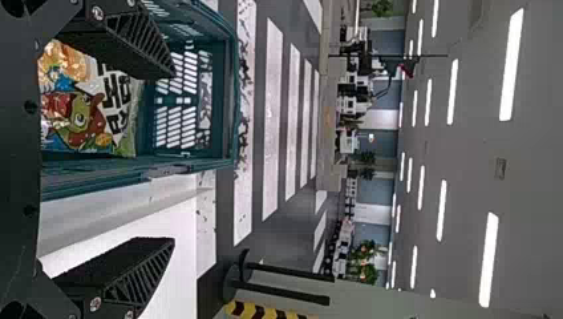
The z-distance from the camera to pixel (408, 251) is 915 centimeters.
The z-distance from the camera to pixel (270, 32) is 316 centimeters.
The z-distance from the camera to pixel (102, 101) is 34 centimeters.
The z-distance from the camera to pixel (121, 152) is 39 centimeters.
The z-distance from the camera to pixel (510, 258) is 311 centimeters.
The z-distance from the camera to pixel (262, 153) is 316 centimeters.
